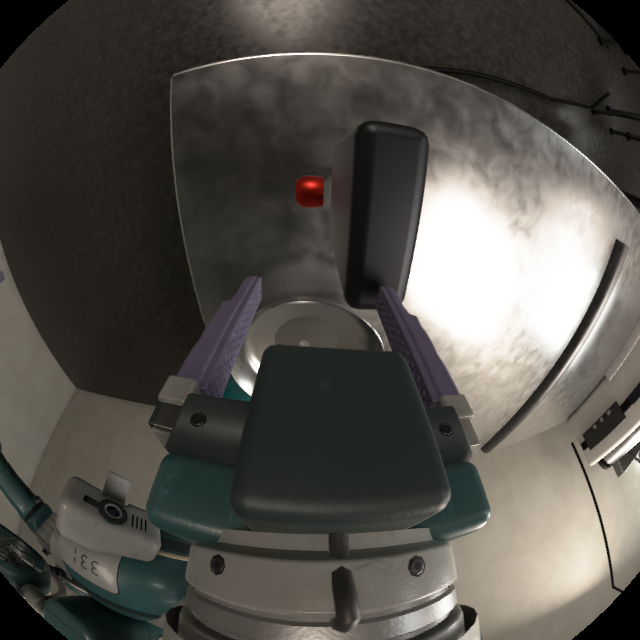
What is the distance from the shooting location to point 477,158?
316 millimetres

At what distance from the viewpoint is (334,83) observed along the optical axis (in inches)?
9.99

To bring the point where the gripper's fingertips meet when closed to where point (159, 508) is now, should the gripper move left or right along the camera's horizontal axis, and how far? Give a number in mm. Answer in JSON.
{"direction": "left", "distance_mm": 33}

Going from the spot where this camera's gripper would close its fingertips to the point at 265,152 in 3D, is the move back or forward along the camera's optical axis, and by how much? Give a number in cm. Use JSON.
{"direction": "forward", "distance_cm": 15.5}

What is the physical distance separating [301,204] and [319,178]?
41 millimetres

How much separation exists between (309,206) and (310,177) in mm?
38

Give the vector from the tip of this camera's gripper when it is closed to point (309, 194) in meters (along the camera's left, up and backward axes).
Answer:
(0.013, 0.133, -0.104)

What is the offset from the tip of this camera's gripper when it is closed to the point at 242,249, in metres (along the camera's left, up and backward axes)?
(0.142, 0.110, -0.255)

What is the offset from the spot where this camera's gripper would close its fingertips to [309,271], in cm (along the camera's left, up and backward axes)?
(2.0, 7.2, -28.8)

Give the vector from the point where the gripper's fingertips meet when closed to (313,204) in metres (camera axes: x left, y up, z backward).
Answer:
(0.008, 0.125, -0.117)

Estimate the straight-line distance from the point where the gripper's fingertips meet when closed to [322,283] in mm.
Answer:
308

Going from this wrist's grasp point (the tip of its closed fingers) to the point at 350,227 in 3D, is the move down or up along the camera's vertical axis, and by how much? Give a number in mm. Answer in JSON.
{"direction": "up", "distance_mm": 42}

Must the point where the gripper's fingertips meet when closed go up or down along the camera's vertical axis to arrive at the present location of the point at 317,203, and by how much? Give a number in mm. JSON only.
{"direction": "up", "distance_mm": 126}

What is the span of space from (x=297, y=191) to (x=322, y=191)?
0.101 feet

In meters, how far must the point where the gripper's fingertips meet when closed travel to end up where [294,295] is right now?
0.323

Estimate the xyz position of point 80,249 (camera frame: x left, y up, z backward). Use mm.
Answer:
(1793, 528, -1153)

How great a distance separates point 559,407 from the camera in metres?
1.044

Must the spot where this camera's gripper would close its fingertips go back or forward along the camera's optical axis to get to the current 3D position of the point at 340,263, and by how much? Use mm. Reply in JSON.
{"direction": "forward", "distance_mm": 37}

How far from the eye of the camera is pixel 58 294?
1.340 meters

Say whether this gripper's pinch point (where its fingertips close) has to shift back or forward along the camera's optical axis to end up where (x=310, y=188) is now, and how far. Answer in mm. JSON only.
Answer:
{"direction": "forward", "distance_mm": 100}
